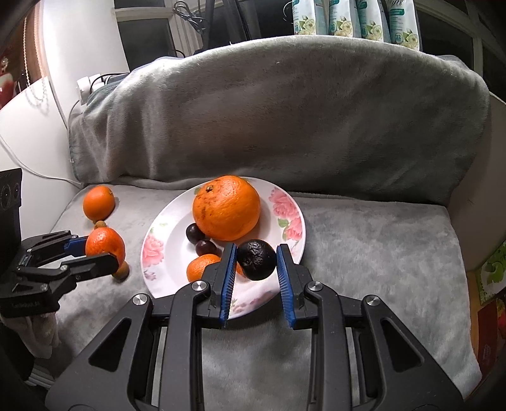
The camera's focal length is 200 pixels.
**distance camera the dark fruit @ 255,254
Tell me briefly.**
Its depth is about 11.5 centimeters.

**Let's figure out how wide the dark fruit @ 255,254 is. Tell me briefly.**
Best guess: 2.3 centimeters.

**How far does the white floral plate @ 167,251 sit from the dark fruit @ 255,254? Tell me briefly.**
About 13.5 centimeters apart.

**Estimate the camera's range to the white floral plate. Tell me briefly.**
About 20.2 centimeters.

